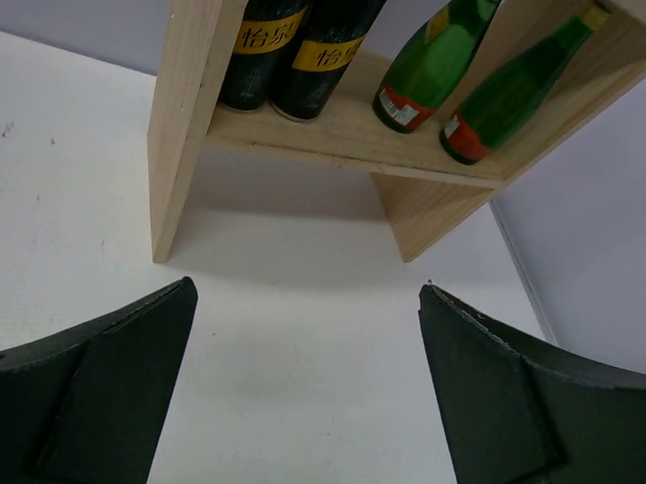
The lateral shift required before the jaws line up with the green bottle at (503, 103) is 7.5 in right.
The forward offset of the green bottle at (503, 103) from the gripper's fingertips along the approach axis is 11.4 in.
